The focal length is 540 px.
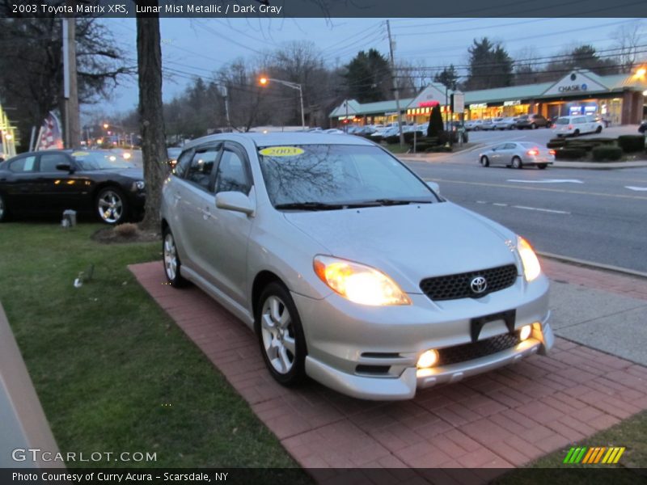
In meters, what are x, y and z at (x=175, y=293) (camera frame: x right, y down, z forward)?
(-1.69, 0.58, 6.10)

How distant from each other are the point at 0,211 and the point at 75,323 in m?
8.26

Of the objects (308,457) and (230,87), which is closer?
(308,457)

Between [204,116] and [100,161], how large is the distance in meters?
59.9

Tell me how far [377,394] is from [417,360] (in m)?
0.31

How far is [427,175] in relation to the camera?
24.5m

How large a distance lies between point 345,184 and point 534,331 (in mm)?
1837

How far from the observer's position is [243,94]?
228 ft

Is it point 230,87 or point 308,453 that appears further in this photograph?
point 230,87

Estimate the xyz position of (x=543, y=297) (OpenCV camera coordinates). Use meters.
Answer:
(1.48, 0.37, 3.60)

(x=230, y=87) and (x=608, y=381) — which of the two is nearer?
(x=608, y=381)

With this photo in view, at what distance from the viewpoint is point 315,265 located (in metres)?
3.33

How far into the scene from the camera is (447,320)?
310 centimetres

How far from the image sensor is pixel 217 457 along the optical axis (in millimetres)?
3008

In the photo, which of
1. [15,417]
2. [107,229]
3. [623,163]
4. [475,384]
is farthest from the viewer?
[623,163]

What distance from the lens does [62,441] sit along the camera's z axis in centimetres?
320

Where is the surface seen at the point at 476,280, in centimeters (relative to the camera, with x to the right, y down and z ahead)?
(94, 23, 330)

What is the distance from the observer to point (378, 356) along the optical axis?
313cm

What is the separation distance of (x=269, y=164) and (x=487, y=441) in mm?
2629

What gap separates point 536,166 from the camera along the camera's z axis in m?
27.2

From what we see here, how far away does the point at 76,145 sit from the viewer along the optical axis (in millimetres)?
17531

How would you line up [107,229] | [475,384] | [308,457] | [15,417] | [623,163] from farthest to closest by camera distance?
[623,163]
[107,229]
[475,384]
[308,457]
[15,417]

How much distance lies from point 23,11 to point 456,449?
82.3ft
